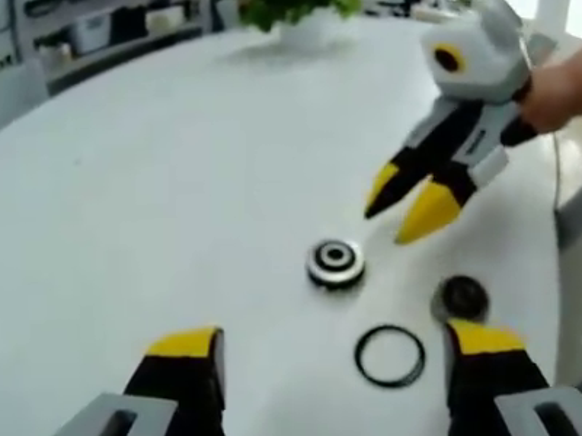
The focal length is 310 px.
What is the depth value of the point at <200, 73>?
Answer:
Roughly 65.6 cm from the viewpoint.
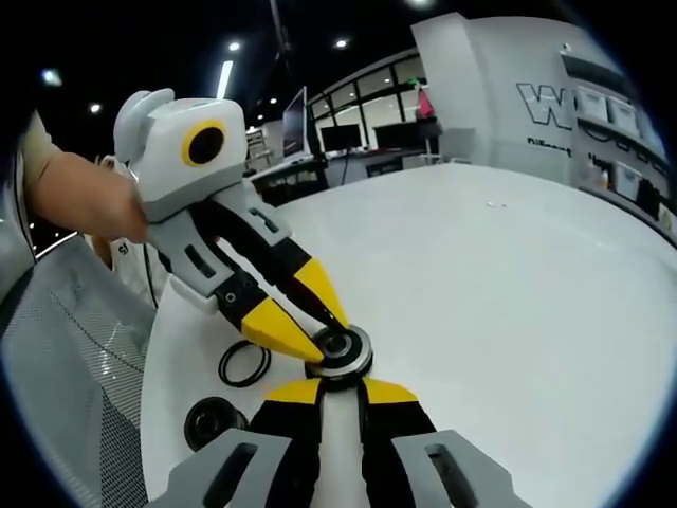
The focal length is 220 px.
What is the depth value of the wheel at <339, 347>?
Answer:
Roughly 12.9 cm from the viewpoint.
